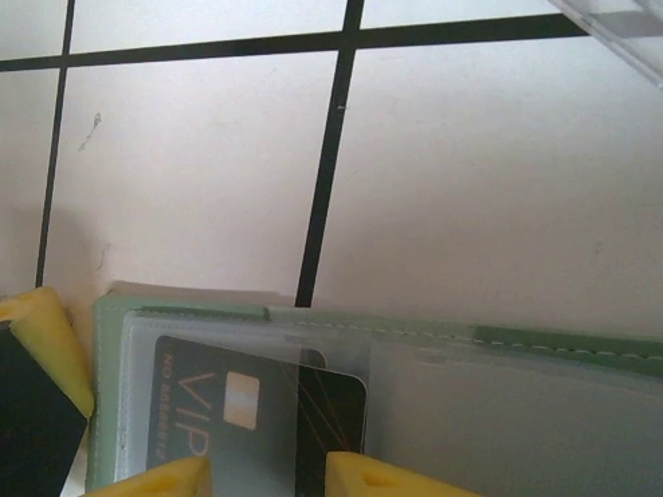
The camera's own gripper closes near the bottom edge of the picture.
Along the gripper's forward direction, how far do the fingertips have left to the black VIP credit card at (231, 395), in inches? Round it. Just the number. 1
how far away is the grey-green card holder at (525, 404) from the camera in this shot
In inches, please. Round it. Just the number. 3
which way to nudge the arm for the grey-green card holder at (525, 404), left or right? right
